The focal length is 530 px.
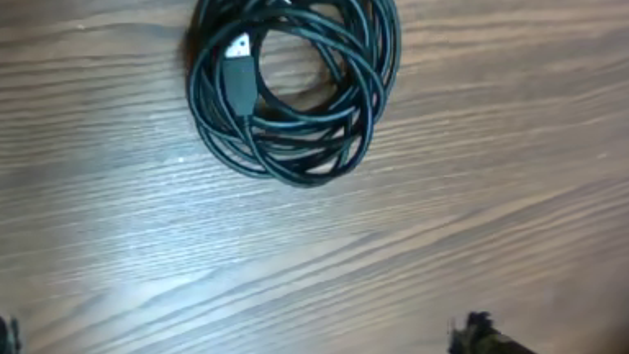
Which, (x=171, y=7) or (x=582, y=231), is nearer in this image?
(x=171, y=7)

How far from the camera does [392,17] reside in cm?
27.2

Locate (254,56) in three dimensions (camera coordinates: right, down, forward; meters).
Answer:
(-0.029, -0.057, 0.249)

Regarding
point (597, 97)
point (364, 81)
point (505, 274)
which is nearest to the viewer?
point (364, 81)

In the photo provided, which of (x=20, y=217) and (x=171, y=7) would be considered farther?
(x=20, y=217)

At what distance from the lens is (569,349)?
491 millimetres

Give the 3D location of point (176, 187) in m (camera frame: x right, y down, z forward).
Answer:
(-0.079, 0.006, 0.296)

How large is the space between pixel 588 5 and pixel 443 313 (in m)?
0.23

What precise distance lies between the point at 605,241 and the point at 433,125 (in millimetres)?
197

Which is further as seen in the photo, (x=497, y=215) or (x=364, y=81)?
(x=497, y=215)

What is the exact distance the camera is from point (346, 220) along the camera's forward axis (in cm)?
34.7

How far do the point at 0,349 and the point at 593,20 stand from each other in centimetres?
35.3

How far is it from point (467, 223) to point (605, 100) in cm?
11.7

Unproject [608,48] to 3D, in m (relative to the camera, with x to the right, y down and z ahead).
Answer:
(0.178, -0.080, 0.350)

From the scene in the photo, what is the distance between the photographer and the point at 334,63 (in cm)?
28.9

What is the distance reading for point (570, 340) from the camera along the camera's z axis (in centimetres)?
48.6

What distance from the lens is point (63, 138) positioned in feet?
0.86

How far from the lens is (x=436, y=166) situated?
1.149ft

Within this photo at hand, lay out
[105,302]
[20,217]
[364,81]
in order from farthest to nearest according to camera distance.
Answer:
[105,302] → [20,217] → [364,81]

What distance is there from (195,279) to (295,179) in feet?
0.34

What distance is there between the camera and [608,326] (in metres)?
0.49

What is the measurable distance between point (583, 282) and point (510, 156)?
15.6 cm

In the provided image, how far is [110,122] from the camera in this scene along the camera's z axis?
266 millimetres
